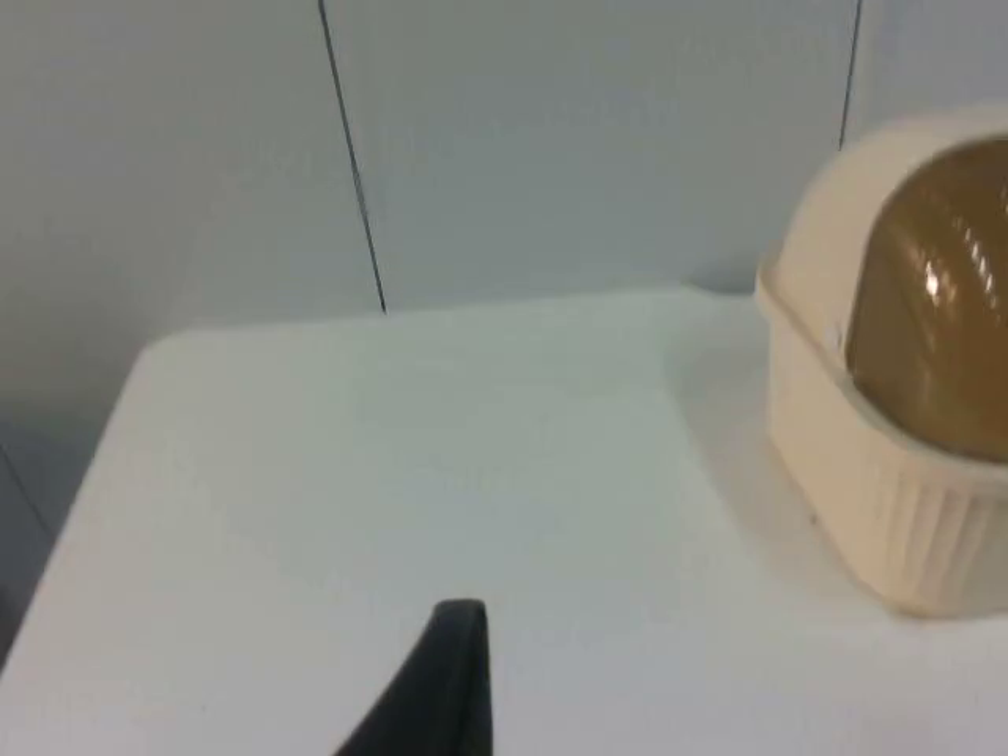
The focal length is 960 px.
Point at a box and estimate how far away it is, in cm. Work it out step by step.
Pixel: (882, 471)
Edge pixels: (882, 128), (882, 599)
Size in the image = 599 - 128 = 471 px
True size ≈ 26.6 cm
Depth = focal length × true size / size in the image = 960 × 26.6 / 471 = 54.2 cm
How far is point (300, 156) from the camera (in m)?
0.784
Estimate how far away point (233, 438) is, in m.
0.753
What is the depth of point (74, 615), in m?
0.616
